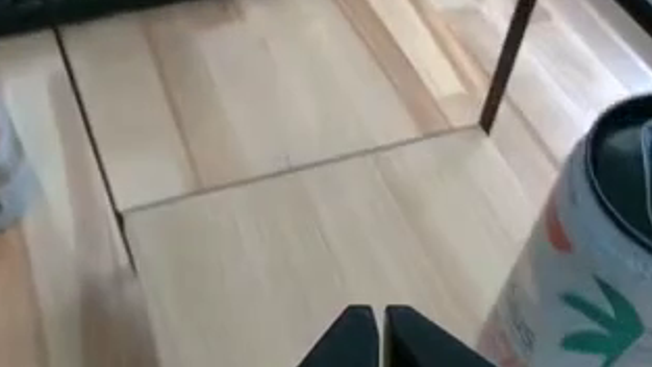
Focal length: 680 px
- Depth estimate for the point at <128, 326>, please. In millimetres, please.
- The estimated depth of the point at <128, 326> from the camera is 338 millimeters.
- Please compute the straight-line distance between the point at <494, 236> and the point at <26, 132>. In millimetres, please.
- A string stretched from the point at <494, 236> to the point at <26, 132> would measure 287 millimeters.
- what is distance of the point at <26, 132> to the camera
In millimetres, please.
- The camera is separated from the point at <26, 132> by 418 millimeters.
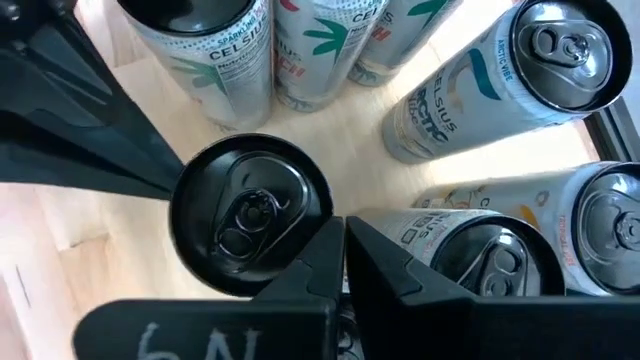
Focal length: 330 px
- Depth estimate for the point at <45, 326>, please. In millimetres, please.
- The estimated depth of the point at <45, 326> from the camera is 275 millimeters.
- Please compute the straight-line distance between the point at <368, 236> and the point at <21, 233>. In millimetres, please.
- A string stretched from the point at <368, 236> to the point at <21, 233> would measure 333 millimeters.
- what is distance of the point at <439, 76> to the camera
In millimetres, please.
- The camera is separated from the point at <439, 76> by 179 millimeters.
